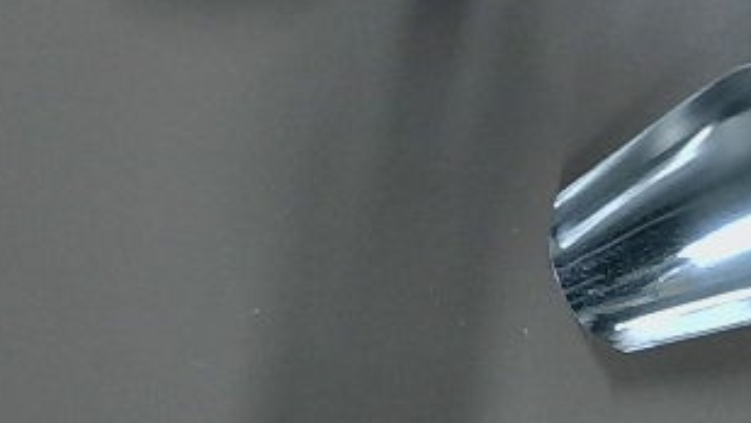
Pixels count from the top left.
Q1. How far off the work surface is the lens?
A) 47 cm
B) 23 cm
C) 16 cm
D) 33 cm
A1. A

